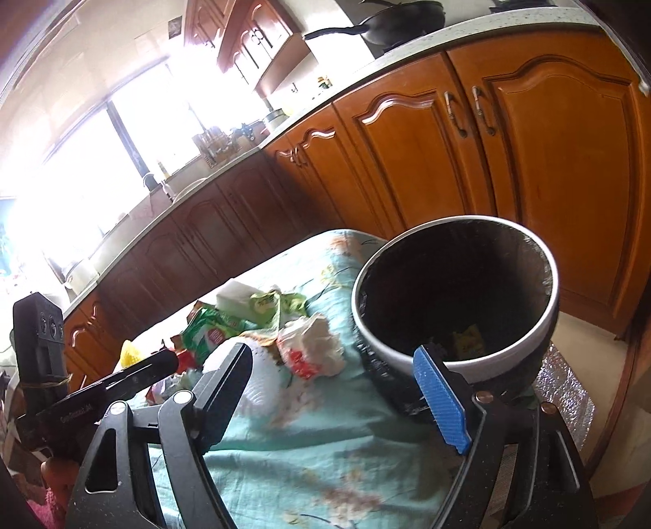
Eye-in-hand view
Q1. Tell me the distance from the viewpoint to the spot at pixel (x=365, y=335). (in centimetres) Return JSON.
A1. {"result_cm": 19.0}

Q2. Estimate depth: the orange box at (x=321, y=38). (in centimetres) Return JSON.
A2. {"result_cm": null}

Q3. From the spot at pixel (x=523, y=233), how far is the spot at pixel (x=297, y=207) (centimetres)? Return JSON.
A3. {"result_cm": 145.1}

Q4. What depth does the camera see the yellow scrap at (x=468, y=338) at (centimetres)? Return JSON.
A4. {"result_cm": 29.7}

